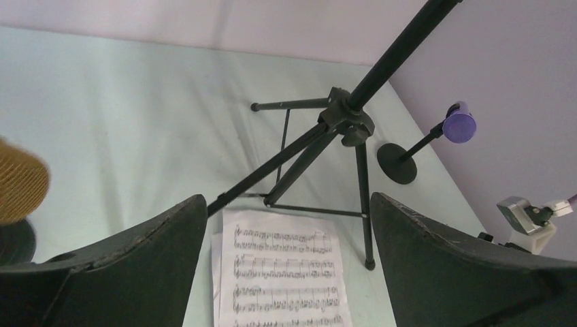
### If you removed whichever of the purple microphone seen at <457, 127> or the tan microphone seen at <24, 174> is further left in the image, which would remain?
the purple microphone

### If the tan microphone seen at <24, 174> is towed to the left on screen, is it being pulled toward the purple microphone seen at <457, 127>?
no

